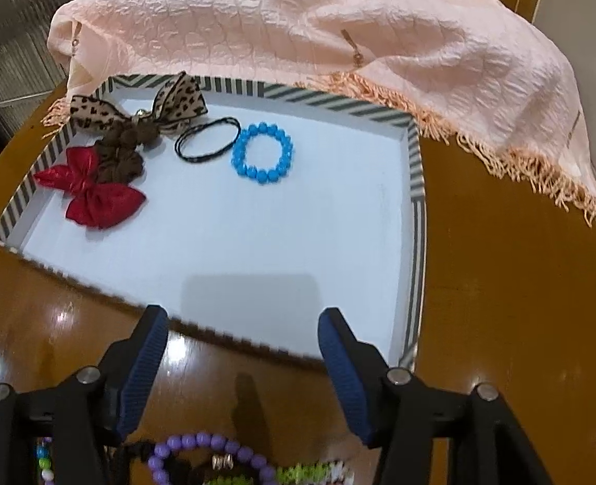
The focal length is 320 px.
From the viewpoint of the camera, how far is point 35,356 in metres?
0.171

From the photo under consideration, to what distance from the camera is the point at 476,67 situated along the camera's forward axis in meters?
0.260

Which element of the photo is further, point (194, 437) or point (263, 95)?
point (263, 95)

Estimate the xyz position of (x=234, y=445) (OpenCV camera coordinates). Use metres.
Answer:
(-0.032, 0.120, 0.158)

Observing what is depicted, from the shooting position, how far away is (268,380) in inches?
7.37

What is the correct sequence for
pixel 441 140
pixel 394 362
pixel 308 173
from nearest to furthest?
pixel 394 362
pixel 308 173
pixel 441 140

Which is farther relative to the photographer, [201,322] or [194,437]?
[201,322]

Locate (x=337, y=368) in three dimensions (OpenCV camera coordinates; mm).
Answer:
(14, 40, 96)

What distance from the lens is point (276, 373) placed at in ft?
0.623

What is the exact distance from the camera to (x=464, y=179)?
286 mm

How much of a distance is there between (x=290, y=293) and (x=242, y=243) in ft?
0.169

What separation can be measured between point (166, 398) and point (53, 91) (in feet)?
1.541

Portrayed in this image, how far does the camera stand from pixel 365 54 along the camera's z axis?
33.0 centimetres

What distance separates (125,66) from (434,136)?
38.9cm

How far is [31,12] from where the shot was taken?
1.480 ft

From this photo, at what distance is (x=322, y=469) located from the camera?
0.517ft

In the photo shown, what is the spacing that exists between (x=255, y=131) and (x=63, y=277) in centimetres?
20.6

